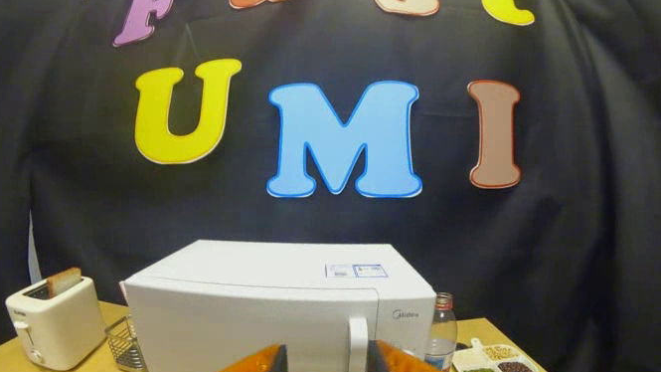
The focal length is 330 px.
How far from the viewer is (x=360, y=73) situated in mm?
727

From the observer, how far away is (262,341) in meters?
0.336

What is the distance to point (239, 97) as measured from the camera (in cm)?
75.0

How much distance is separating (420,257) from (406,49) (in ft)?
1.874

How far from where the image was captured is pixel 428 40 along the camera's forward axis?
0.715 m

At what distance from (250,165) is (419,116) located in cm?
40.7

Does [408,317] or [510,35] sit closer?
[408,317]

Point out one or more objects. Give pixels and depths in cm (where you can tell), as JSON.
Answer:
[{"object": "small wire rack", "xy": [126, 346]}, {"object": "microwave", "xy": [280, 324], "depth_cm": 33.5}, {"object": "toaster", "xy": [54, 325]}, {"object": "divided tray", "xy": [494, 366], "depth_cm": 45.2}, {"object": "water bottle", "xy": [441, 331]}]

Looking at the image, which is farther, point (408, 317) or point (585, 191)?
point (585, 191)

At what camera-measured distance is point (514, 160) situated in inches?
27.35

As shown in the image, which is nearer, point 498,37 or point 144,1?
point 498,37

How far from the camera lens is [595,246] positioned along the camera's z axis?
23.36 inches

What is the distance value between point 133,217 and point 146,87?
0.411 m

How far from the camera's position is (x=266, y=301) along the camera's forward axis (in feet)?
1.096

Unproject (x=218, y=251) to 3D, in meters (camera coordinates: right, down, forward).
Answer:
(-0.192, 0.124, 0.520)

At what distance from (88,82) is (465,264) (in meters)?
1.237

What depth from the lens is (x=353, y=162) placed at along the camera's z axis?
0.717m

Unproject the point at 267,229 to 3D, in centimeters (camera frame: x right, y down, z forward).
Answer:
(-14.4, 11.2, 73.0)
